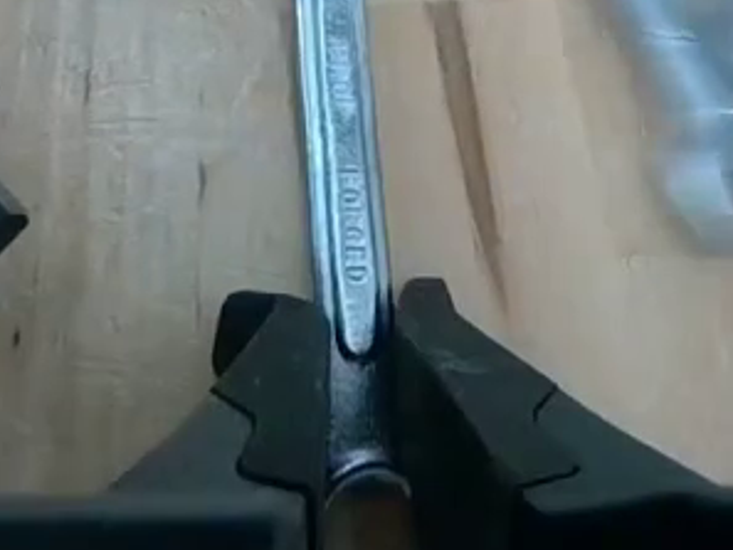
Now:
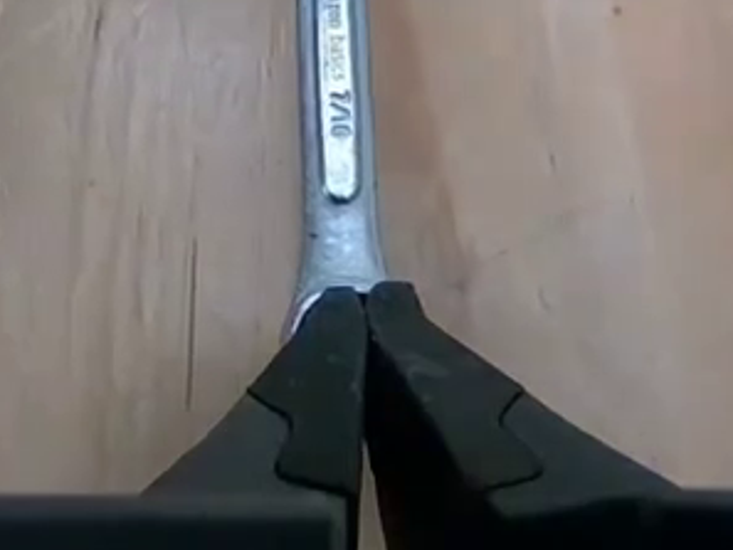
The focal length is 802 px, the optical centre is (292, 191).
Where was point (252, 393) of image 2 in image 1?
on the gripper
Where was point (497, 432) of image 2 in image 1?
on the gripper
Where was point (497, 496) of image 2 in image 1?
on the gripper
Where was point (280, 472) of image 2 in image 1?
on the gripper
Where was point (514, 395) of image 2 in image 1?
on the gripper
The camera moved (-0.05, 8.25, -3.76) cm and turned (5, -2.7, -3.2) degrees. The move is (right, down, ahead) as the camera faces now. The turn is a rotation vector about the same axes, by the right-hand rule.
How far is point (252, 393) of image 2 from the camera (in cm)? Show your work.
Match in image 1: it moves with the camera, so can't triangulate
Depth by eye ≈ 7.4 cm
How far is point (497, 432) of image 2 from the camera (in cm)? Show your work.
Match in image 1: it moves with the camera, so can't triangulate
Depth by eye ≈ 6.7 cm
